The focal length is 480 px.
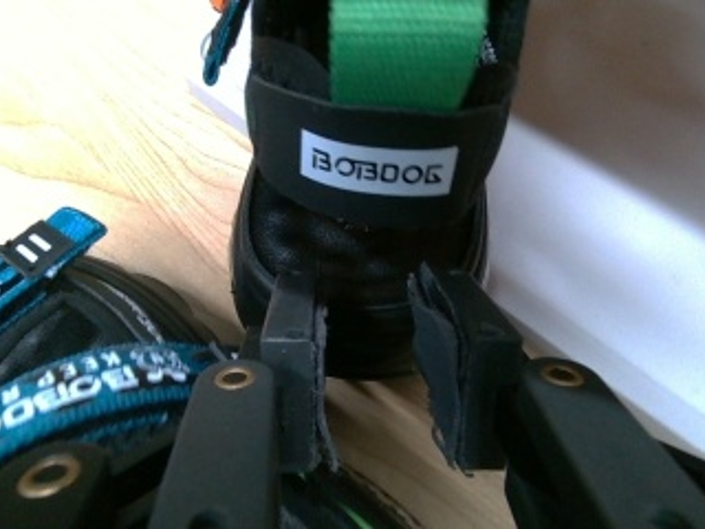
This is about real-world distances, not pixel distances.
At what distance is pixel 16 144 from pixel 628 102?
23.3 centimetres

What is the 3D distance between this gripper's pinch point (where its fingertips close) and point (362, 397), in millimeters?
49

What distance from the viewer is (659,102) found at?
17.5 cm

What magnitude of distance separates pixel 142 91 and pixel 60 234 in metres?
0.113

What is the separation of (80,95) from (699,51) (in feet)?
0.792

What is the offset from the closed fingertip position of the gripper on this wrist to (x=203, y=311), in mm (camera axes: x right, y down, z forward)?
(-54, 7, 47)

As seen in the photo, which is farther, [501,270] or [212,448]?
[501,270]

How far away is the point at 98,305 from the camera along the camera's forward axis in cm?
9.0

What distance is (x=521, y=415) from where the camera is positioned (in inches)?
2.73

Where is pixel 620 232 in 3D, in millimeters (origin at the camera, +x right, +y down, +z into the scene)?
(86, -10, 157)

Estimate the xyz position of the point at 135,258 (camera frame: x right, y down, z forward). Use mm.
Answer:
(-77, -2, 166)

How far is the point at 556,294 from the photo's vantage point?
15.0cm

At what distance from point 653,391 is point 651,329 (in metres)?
0.018

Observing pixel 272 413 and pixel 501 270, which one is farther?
pixel 501 270

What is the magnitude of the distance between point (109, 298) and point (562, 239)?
133mm

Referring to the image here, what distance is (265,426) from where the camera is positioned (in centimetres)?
6.0

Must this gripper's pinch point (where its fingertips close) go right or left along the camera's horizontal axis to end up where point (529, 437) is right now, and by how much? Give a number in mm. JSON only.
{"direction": "right", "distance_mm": 21}

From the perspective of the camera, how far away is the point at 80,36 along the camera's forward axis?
0.663 feet

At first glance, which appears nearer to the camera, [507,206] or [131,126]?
[507,206]

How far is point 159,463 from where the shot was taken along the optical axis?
63 mm

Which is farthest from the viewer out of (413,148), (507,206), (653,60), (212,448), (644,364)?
(653,60)

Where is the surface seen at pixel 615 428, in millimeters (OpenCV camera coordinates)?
(33, 20, 61)

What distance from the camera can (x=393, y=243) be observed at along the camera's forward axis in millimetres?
99

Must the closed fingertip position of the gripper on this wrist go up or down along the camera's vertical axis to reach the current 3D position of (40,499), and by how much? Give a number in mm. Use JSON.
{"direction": "down", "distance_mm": 16}

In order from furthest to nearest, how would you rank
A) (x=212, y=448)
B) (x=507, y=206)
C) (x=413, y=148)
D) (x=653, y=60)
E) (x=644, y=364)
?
(x=653, y=60) → (x=507, y=206) → (x=644, y=364) → (x=413, y=148) → (x=212, y=448)

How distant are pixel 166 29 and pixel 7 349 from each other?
0.160 m

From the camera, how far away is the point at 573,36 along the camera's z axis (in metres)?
0.187
